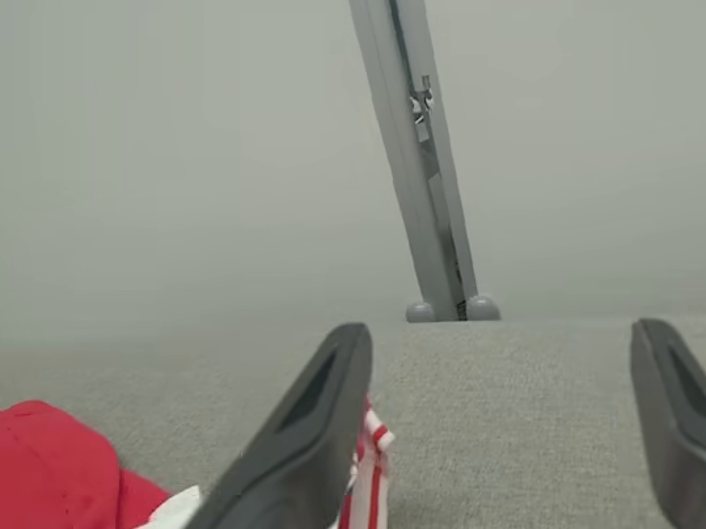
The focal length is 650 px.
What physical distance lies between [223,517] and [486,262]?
69.0 cm

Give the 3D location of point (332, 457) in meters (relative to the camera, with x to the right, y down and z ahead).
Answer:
(-0.003, 0.024, 0.083)

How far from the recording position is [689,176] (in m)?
0.593

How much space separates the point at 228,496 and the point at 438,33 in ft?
2.098

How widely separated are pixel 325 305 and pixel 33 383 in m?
0.368

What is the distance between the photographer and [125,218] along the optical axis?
0.920m

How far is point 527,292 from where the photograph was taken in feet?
2.407

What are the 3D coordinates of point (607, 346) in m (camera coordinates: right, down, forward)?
(0.156, 0.051, 0.381)

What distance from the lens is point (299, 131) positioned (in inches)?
29.75

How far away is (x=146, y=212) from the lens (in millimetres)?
901

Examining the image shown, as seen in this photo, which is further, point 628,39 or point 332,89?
point 332,89

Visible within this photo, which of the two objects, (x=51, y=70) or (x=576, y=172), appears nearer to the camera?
(x=576, y=172)

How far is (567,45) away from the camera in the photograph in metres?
0.599

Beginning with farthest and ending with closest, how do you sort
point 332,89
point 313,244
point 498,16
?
point 313,244
point 332,89
point 498,16

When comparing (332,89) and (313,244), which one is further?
(313,244)

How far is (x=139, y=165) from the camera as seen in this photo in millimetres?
869

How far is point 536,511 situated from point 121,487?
0.211 m

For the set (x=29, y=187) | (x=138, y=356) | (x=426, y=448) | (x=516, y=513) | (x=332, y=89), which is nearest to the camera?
(x=516, y=513)

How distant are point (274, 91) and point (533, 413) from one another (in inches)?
20.78

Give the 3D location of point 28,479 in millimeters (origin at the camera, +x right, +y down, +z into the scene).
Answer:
(-167, 113, 374)

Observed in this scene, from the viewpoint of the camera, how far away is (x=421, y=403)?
1.198ft

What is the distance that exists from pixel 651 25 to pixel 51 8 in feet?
2.184

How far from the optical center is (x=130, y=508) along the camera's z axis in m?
0.335
